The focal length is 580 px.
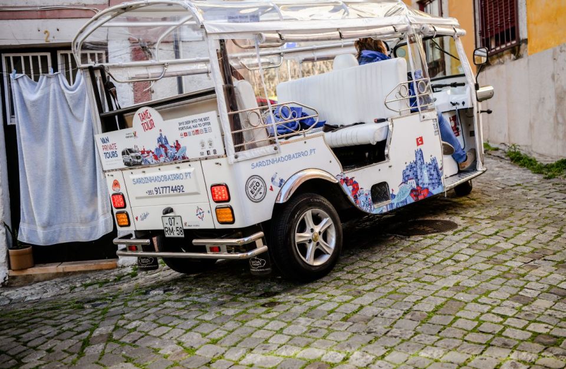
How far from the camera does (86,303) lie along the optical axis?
18.6 ft

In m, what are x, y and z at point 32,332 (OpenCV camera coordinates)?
(-2.08, 1.23, 4.84)

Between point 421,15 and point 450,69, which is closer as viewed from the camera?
point 421,15

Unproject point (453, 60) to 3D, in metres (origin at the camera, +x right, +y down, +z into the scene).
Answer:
(2.26, -1.64, 7.72)

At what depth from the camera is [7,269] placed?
767 cm

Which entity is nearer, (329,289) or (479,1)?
(329,289)

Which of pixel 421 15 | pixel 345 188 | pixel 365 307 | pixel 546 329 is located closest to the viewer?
pixel 546 329

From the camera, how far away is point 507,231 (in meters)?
5.93

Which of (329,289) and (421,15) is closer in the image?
(329,289)

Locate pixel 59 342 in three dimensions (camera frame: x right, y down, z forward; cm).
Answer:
(-169, 119, 441)

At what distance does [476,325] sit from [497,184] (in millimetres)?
5026

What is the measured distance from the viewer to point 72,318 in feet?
16.7

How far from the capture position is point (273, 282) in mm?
5191

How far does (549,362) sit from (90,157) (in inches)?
236

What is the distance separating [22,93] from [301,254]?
15.0 ft

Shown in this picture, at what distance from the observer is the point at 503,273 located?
4754mm

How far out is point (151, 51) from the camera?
6.58 meters

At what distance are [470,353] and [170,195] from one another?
2.73 metres

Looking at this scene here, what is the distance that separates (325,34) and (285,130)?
37.4 inches

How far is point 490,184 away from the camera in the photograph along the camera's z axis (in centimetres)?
838

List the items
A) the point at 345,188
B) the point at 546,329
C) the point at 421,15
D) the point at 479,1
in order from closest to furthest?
the point at 546,329 → the point at 345,188 → the point at 421,15 → the point at 479,1

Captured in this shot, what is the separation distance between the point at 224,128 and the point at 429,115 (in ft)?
8.82

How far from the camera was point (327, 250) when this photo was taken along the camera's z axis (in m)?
5.05
